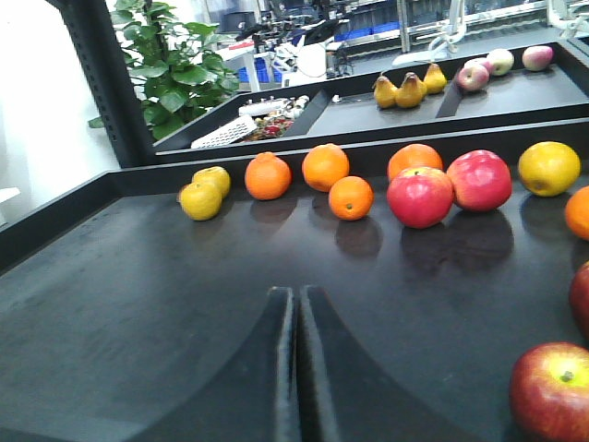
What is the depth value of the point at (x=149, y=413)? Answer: 0.482 meters
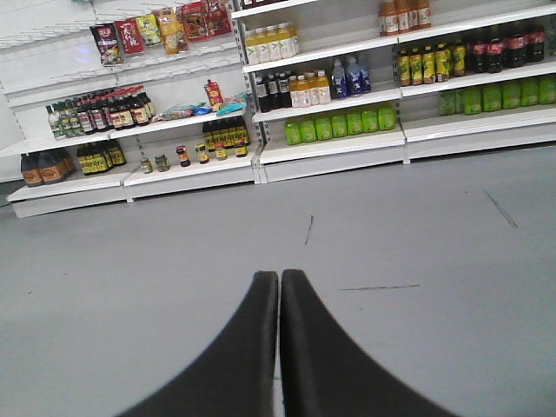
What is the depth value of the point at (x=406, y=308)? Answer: 1.445 meters
